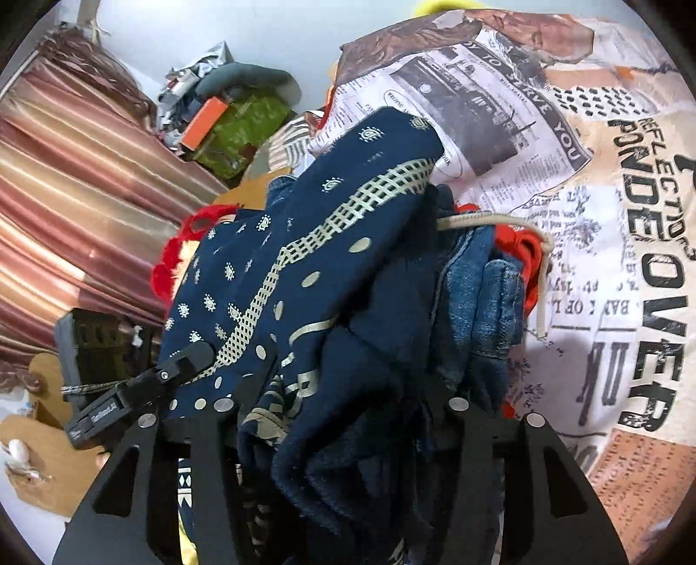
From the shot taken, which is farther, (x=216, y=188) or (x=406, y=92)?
(x=216, y=188)

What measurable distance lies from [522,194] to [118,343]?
1.659 m

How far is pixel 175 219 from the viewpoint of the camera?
139.0 cm

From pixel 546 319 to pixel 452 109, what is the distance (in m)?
0.212

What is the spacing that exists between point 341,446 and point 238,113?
144.8cm

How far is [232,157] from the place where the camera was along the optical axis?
1204 mm

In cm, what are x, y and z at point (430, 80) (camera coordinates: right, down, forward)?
(9.6, -21.8, 20.9)

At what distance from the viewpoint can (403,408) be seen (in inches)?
2.86

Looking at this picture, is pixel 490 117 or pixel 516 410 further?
pixel 490 117

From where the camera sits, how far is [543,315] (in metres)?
0.124

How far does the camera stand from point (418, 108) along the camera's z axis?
22.0cm

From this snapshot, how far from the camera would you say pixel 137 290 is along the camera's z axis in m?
1.179

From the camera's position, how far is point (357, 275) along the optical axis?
7.8 centimetres

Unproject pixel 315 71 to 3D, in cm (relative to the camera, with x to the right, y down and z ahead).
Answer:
(-12.2, -109.0, 103.3)

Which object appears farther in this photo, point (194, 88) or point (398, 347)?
point (194, 88)

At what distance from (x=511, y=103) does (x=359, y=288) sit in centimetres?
26.8

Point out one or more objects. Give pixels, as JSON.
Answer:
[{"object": "cream cord", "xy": [541, 233]}, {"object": "newspaper-print sheet", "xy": [587, 196]}]

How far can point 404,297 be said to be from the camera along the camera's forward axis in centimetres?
7.7
